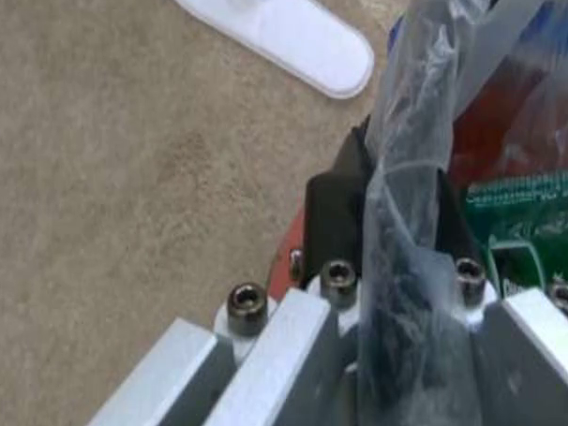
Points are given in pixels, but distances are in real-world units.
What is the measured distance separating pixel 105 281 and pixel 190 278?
7.0cm

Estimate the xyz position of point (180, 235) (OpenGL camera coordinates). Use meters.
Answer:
(-0.092, -0.014, -0.429)

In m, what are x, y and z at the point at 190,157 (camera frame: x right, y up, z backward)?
(-0.090, 0.041, -0.456)

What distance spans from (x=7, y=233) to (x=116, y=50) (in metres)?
0.169

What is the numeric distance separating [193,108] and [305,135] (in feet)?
0.382

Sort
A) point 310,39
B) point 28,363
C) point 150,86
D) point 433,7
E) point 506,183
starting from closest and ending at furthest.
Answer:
point 433,7 < point 506,183 < point 28,363 < point 150,86 < point 310,39

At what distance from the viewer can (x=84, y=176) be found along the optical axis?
1.430ft

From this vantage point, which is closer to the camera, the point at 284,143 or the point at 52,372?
the point at 52,372

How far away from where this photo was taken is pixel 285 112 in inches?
19.15

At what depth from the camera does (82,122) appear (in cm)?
45.3

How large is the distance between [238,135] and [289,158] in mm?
55

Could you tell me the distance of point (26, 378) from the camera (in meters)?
0.377

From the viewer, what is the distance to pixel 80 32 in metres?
0.486

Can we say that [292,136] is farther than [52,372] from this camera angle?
Yes

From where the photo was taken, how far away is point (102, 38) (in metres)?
0.487

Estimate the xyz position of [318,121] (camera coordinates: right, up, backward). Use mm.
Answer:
(38, 75, -488)

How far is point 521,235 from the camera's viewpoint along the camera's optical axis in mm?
170

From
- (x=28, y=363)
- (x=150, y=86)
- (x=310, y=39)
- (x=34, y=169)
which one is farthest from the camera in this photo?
(x=310, y=39)

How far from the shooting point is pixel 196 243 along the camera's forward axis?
1.406 ft

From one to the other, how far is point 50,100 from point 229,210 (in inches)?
7.49

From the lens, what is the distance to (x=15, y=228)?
1.354 feet

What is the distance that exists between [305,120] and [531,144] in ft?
1.046

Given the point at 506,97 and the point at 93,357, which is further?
the point at 93,357
